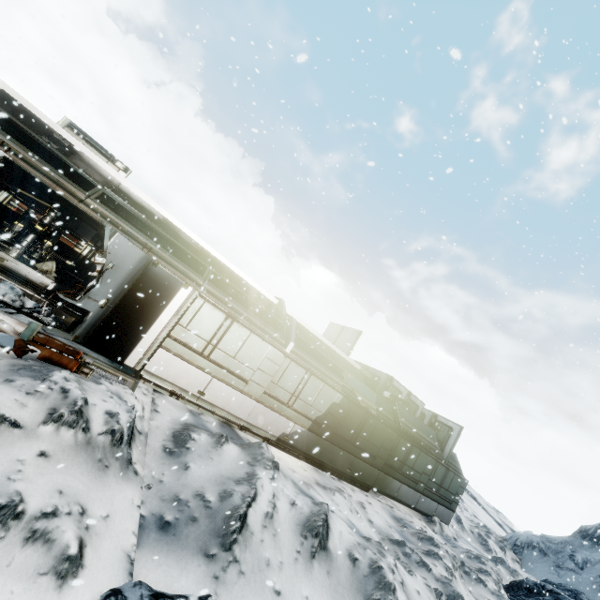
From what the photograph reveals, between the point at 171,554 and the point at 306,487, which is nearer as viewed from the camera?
the point at 171,554

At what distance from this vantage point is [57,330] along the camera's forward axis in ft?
22.9

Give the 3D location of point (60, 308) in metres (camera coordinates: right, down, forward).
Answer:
(-8.66, 0.32, 10.85)

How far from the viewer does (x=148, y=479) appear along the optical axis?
5.49 metres

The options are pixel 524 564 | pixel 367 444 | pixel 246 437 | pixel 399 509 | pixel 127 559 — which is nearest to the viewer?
pixel 127 559

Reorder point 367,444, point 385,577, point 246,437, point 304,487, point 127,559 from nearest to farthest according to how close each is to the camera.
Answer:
point 127,559, point 385,577, point 304,487, point 246,437, point 367,444

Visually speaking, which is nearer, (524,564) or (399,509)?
(399,509)

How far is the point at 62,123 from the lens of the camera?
11211 mm

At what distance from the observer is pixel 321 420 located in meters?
11.3

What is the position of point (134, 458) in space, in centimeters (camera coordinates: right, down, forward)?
(-310, 298, 562)

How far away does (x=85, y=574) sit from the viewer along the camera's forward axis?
352cm

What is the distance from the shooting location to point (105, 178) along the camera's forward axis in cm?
941

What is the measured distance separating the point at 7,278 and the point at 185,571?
36.5 ft

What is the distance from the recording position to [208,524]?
5.17 metres

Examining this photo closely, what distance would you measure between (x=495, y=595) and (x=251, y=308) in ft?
48.3

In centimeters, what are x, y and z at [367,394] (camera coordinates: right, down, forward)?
(301, 423, 1348)

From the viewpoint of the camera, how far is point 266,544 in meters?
5.55

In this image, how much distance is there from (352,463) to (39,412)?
11154 millimetres

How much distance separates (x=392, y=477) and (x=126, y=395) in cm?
1213

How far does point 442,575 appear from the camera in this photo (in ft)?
29.0

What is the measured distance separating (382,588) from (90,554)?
5.82 m

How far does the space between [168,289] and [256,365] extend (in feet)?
11.8

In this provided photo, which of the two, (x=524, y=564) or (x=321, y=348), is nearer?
(x=321, y=348)
